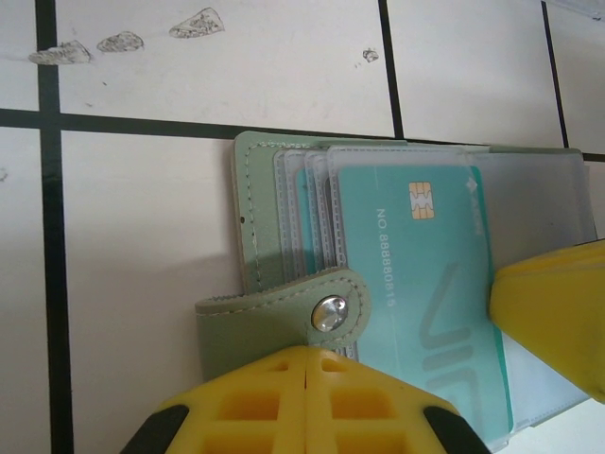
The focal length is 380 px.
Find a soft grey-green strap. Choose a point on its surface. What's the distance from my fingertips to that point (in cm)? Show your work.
Where the fingertips would meet: pixel (306, 365), depth ≈ 9.4 cm
Soft grey-green strap: pixel (244, 328), depth ≈ 8.2 cm
Ahead = object depth - fingertip depth = 8.2 - 9.4 = -1.2 cm
Right of the fingertips ≈ -1.4 cm
Down from the fingertips ≈ -1.2 cm
Straight-line distance = √(ahead² + right² + down²) = √((-1.2)² + (-1.4)² + (-1.2)²) = 2.2 cm
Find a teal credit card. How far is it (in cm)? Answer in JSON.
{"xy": [417, 241], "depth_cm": 11.1}
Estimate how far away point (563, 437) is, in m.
0.146
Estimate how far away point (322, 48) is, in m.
0.117
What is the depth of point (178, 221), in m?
0.091
